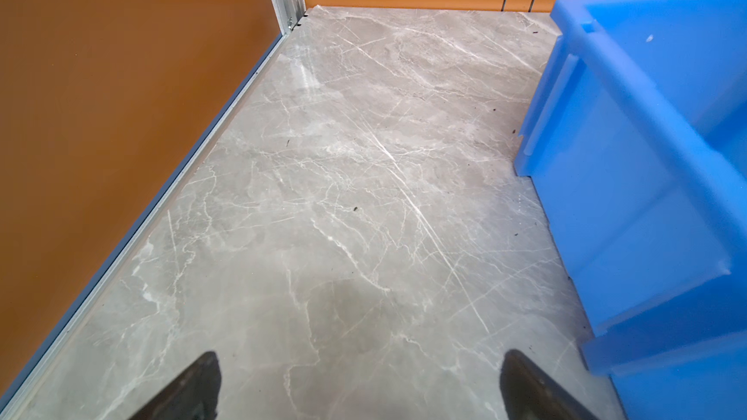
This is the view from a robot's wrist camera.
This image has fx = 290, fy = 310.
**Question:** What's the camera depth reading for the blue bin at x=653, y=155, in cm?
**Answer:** About 12.3 cm

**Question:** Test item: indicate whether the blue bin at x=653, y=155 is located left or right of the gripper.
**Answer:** Right

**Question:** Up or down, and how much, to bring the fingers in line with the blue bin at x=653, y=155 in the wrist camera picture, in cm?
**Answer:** 4.9 cm up

